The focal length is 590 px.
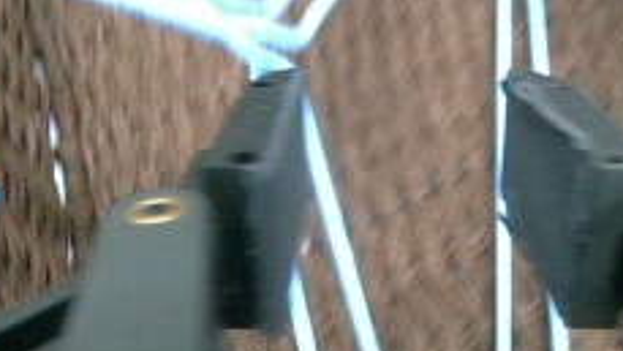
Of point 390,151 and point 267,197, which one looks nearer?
point 267,197

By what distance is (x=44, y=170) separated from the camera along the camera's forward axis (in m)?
0.219

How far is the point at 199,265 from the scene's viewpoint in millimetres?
69

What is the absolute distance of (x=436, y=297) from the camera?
0.640ft

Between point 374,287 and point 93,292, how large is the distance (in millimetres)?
143

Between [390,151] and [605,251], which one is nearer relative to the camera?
[605,251]

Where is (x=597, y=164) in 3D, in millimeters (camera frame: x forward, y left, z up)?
(75, -38, 1)

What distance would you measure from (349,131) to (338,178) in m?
0.019

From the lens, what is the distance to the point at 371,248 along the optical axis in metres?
0.205

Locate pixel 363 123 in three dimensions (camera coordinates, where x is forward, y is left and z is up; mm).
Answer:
(223, -20, 20)

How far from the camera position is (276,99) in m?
0.105

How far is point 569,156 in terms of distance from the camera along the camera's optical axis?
0.081 meters

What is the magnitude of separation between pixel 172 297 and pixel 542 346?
156mm

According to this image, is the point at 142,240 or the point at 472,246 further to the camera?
the point at 472,246

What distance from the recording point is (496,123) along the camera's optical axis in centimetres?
21.5

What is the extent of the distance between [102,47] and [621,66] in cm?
20.9

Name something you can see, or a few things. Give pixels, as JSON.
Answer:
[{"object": "hangers", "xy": [251, 31]}]

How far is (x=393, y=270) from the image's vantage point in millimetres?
201
